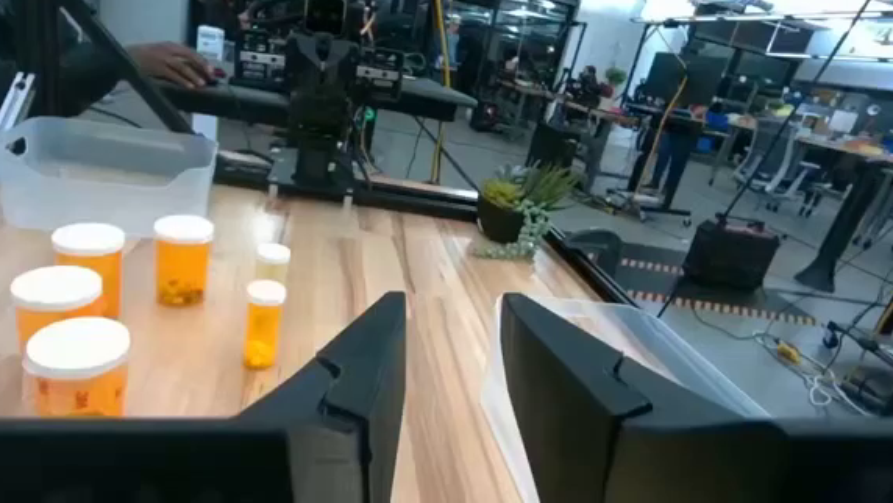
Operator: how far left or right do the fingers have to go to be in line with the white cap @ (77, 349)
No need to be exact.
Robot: Left by 7 in
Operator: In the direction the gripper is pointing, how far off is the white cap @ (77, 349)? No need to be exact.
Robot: 5 in
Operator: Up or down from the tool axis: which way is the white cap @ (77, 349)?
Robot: Down
